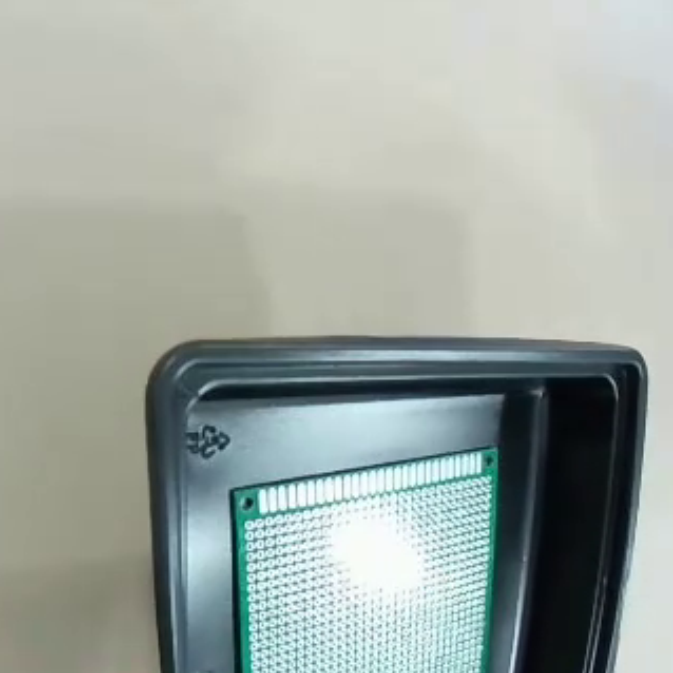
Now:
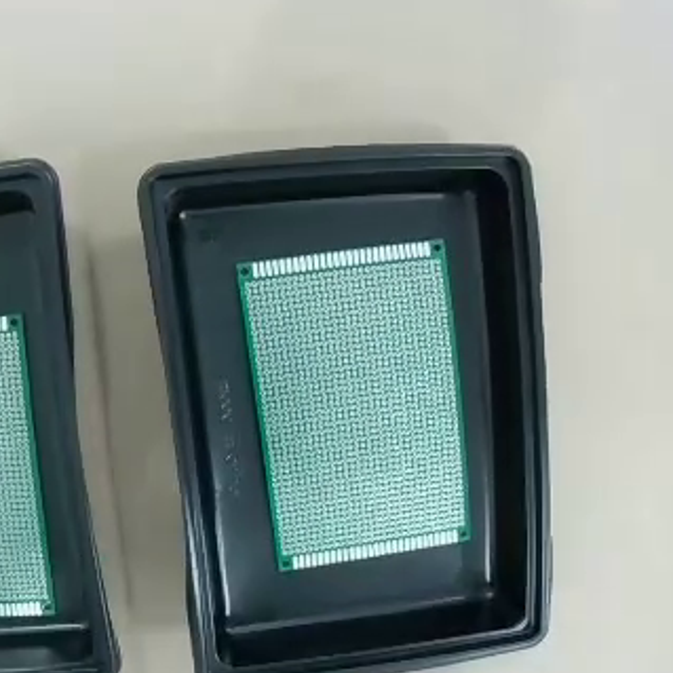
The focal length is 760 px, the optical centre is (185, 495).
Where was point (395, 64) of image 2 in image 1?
out of view
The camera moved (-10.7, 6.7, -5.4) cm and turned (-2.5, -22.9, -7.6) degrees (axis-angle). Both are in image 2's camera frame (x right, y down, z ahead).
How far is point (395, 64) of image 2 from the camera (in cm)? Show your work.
Match in image 1: out of view, so can't triangulate
Estimated depth ≈ 25.0 cm
